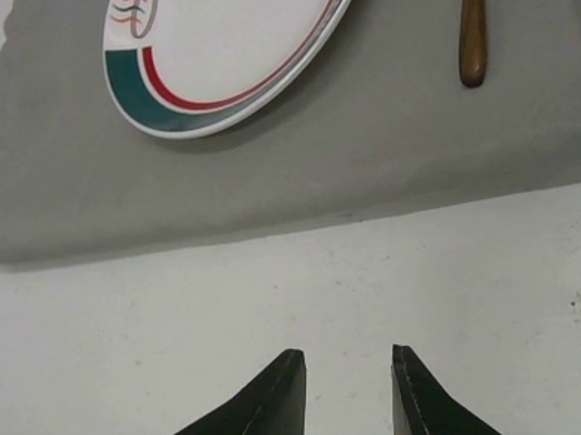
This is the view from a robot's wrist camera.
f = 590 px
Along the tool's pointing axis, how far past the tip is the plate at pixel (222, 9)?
262 millimetres forward.

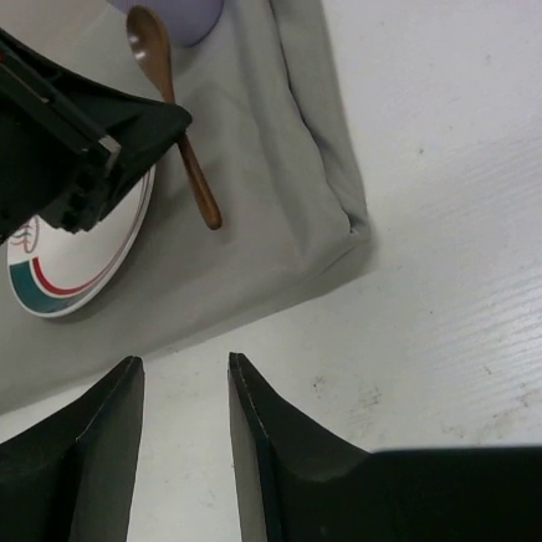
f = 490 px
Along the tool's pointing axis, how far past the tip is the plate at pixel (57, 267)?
222 millimetres forward.

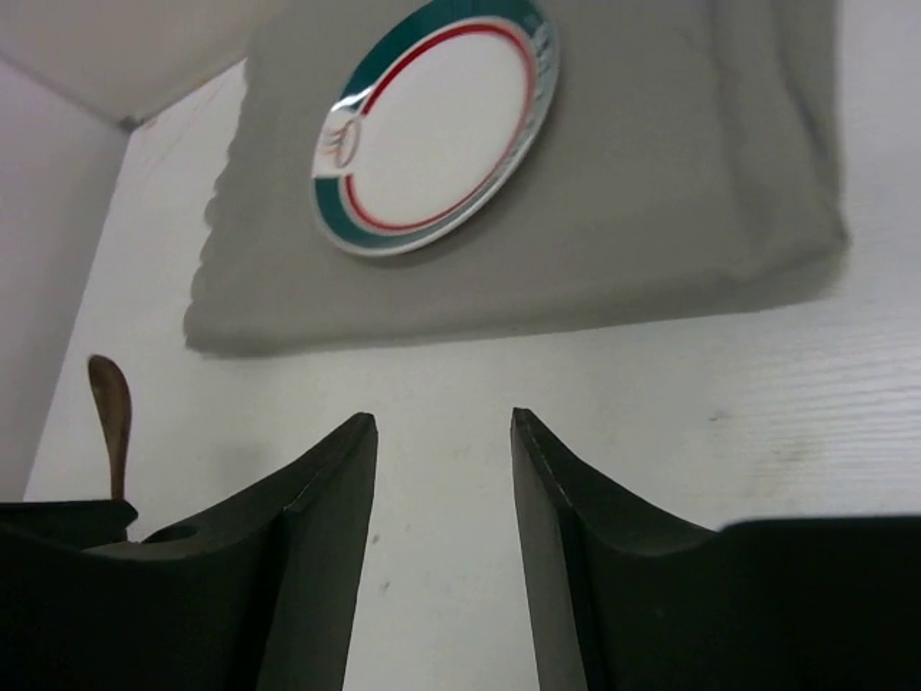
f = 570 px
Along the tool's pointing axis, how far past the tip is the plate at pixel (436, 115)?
288 millimetres forward.

